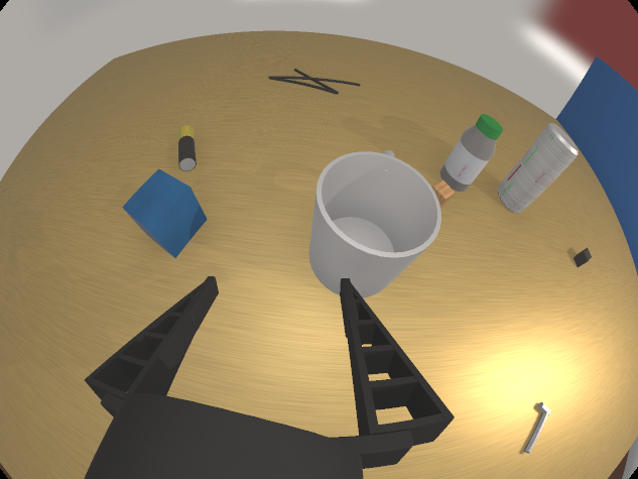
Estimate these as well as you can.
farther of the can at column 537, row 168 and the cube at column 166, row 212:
the can
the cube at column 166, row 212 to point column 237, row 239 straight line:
7.0 cm
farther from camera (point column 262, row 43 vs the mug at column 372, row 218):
point column 262, row 43
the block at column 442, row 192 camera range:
23.8 cm
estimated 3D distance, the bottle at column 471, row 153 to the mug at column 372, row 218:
14.0 cm
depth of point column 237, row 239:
21.4 cm
